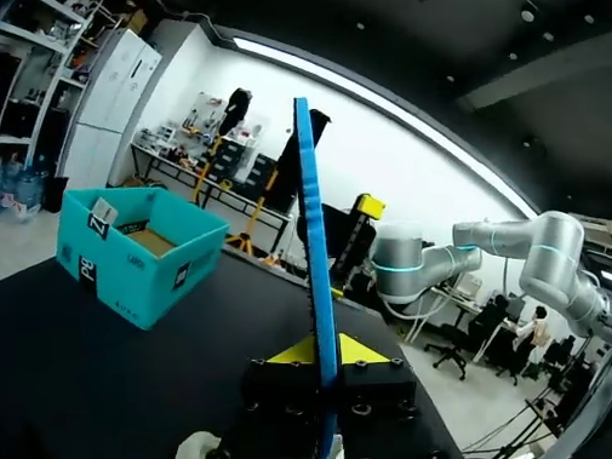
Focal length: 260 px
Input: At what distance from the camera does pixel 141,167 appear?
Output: 3.00 meters.
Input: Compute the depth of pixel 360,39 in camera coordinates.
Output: 2.54 meters.
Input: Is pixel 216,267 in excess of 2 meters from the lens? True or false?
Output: False.
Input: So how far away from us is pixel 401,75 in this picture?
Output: 2.63 meters.
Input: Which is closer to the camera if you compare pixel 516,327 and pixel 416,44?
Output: Pixel 416,44.
